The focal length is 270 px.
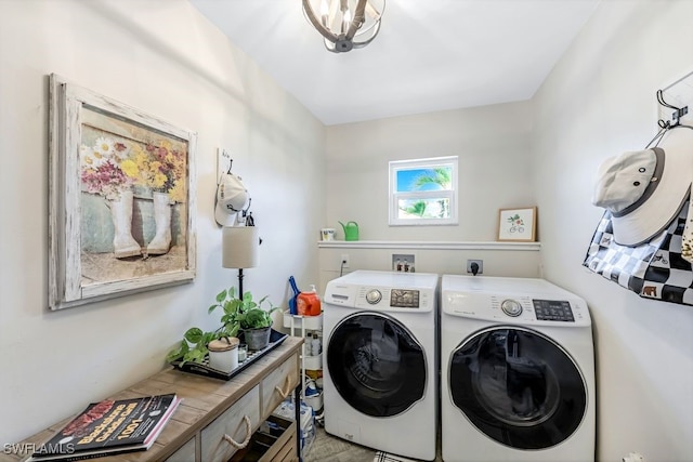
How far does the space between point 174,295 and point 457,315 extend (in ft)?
4.56

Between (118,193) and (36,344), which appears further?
(118,193)

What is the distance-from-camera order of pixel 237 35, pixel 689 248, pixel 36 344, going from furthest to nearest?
pixel 237 35, pixel 36 344, pixel 689 248

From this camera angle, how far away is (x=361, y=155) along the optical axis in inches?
106

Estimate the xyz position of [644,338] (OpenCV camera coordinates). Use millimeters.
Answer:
(1118, 402, 1023)

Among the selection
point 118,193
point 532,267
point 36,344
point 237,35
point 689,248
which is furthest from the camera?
point 532,267

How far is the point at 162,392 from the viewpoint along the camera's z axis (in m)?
0.97

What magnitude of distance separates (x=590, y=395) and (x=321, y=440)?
1501 mm

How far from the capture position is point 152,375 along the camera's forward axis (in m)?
1.08

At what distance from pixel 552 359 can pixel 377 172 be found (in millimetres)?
1906

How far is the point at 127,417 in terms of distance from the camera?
0.80 m

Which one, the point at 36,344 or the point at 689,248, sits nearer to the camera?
the point at 689,248

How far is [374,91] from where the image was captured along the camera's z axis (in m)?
2.10

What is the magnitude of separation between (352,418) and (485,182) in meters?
2.06

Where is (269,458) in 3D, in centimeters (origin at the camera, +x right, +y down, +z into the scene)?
(-34, 100, 120)

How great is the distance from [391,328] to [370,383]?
383 mm

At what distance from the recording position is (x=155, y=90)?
111 cm

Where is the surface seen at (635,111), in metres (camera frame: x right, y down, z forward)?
(1.10, -0.46, 1.05)

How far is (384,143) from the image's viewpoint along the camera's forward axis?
2.61m

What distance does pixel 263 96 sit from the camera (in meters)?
1.79

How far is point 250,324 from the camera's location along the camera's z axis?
1.23 metres

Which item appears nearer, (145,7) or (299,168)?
(145,7)

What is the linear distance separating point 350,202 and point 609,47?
6.45ft
